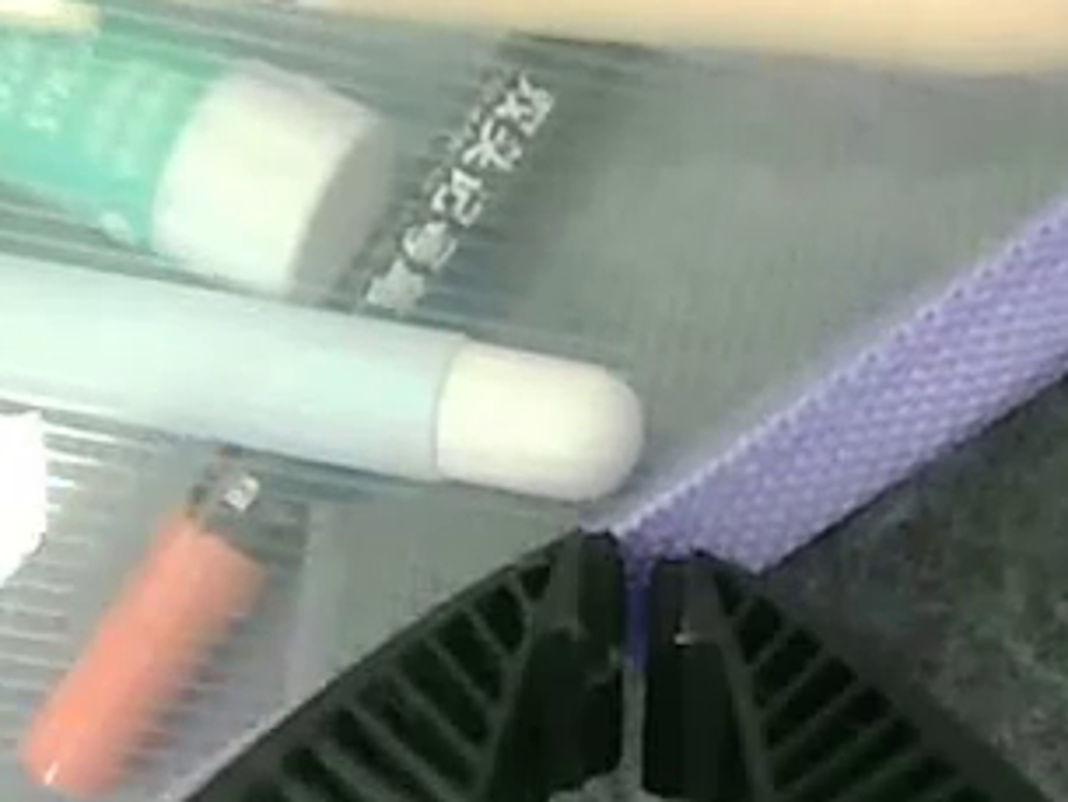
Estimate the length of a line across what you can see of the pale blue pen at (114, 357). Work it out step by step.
Physical size ≈ 1.2 cm
Opposite edges: (102, 422), (129, 278)
Apparent size = √((129 − 102)² + (422 − 278)²) = 147 px
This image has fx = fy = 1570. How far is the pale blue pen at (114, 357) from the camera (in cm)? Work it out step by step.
Depth = focal length × physical size ÷ apparent size = 1570 × 1.2 ÷ 147 = 12.8 cm
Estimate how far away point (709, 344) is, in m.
0.136
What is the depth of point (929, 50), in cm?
13.5
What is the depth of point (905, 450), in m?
0.131
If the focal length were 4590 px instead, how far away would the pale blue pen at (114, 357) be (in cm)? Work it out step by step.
Depth = focal length × physical size ÷ apparent size = 4590 × 1.2 ÷ 147 = 37.5 cm
